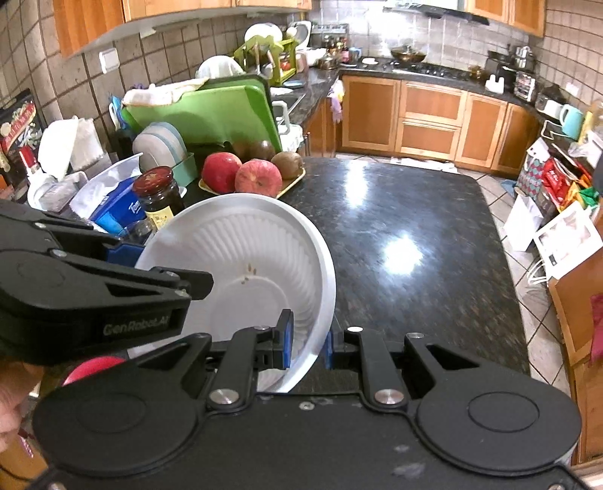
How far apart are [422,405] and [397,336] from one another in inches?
11.17

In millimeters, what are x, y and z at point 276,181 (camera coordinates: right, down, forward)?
(-53, -110, 451)

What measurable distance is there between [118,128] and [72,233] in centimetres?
86.5

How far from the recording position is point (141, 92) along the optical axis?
526 millimetres

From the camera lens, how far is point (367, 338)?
0.090 metres

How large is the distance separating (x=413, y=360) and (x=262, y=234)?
126 mm

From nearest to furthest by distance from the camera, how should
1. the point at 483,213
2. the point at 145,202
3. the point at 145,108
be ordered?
the point at 145,202 → the point at 483,213 → the point at 145,108

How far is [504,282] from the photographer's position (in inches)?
13.80

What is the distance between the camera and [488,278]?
0.359 m

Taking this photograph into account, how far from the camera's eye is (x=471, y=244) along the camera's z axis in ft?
1.340

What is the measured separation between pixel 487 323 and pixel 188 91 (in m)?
0.701

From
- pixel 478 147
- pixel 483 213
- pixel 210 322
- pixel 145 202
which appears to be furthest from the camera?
pixel 478 147

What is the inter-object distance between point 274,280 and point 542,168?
2.374 meters

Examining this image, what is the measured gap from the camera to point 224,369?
67 millimetres

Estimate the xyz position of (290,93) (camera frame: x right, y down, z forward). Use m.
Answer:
(-0.110, -0.901, 1.464)

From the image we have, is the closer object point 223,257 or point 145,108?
point 223,257

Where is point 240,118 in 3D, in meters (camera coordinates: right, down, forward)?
(-0.148, -0.282, 0.552)

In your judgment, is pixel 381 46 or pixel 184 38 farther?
pixel 381 46

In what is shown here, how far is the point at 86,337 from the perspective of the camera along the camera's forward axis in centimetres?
6.9

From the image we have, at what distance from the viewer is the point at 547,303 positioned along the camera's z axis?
1313mm

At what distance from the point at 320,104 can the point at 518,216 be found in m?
1.562

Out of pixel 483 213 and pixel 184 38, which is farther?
pixel 184 38

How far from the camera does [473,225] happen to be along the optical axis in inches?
17.19
